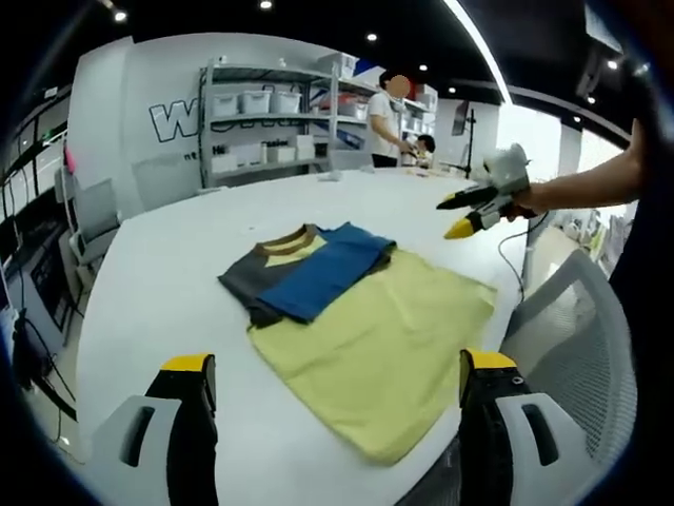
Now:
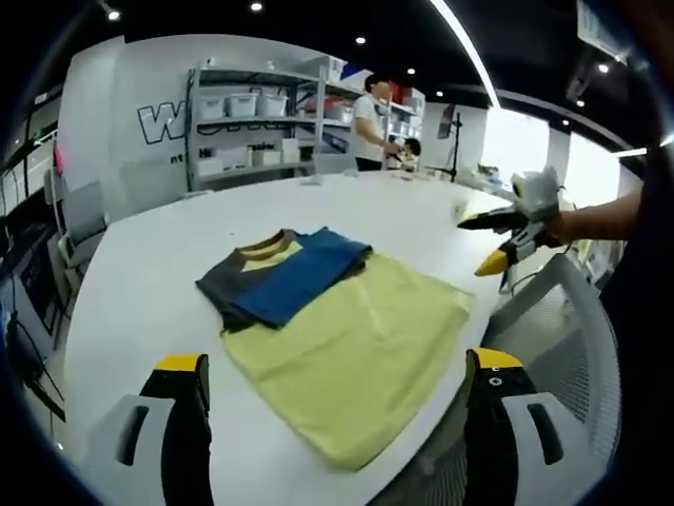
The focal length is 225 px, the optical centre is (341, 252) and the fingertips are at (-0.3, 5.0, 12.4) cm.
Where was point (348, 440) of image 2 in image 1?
[383, 435]
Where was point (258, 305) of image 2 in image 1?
[285, 300]
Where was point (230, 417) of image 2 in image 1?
[260, 413]
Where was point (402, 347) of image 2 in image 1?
[431, 341]
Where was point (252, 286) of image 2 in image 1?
[277, 281]
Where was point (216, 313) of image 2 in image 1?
[242, 308]
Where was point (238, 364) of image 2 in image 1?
[267, 359]
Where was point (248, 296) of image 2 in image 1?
[273, 291]
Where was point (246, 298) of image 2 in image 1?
[272, 293]
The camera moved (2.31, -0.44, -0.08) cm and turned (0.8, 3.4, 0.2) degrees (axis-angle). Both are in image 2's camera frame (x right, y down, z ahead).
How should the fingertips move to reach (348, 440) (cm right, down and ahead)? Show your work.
Same point in image 1: (383, 435)
Lens distortion: too large to triangulate
Estimated depth ≈ 15.5 cm
Right of the camera ≈ 0.7 cm
Down from the camera ≈ 17.6 cm
Offset = (right, down, depth) − fingertips = (0.7, 17.6, 15.5) − (-0.3, 5.0, 12.4) = (1.0, 12.6, 3.1) cm
Between the fingers? no
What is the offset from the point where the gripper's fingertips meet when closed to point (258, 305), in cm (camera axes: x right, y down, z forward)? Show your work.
Same point in image 1: (285, 300)
Lens distortion: too large to triangulate
Estimated depth ≈ 30.5 cm
Right of the camera ≈ -12.1 cm
Down from the camera ≈ 7.6 cm
Offset = (right, down, depth) − fingertips = (-12.1, 7.6, 30.5) − (-0.3, 5.0, 12.4) = (-11.8, 2.6, 18.1) cm
Between the fingers? no
